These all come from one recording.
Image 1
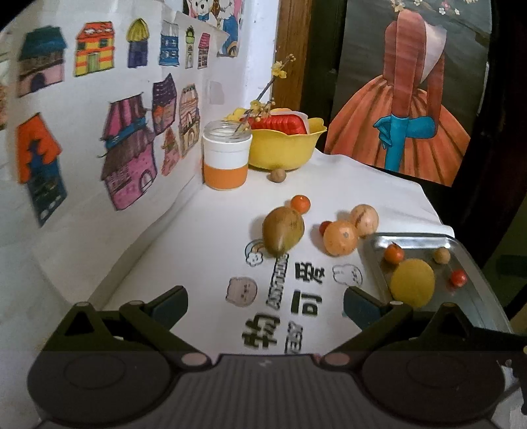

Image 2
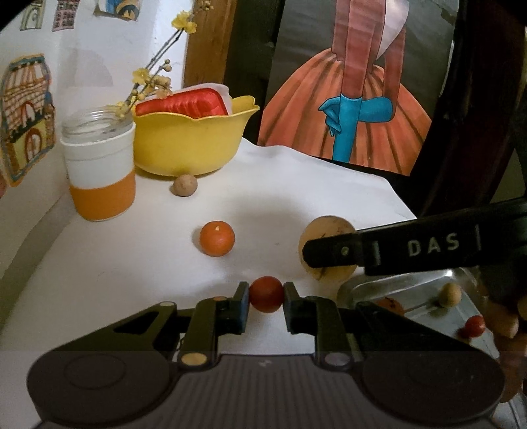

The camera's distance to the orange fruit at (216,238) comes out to 208 mm.
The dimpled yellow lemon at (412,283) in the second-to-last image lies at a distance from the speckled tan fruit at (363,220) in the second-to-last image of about 130 mm.
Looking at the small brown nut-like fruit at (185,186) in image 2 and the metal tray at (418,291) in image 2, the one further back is the small brown nut-like fruit.
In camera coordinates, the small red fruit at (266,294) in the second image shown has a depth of 137 mm.
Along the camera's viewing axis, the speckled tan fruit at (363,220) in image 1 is 336 mm out.
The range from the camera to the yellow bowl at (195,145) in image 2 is 265 mm.
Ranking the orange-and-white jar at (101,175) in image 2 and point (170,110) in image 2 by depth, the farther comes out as point (170,110) in image 2.
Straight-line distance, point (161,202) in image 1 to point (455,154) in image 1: 1035 mm.
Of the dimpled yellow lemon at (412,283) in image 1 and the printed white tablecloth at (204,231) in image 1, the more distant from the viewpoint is the printed white tablecloth.
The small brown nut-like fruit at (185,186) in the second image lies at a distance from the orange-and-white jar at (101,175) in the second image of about 104 mm.
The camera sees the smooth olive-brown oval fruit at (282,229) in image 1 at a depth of 283 mm.
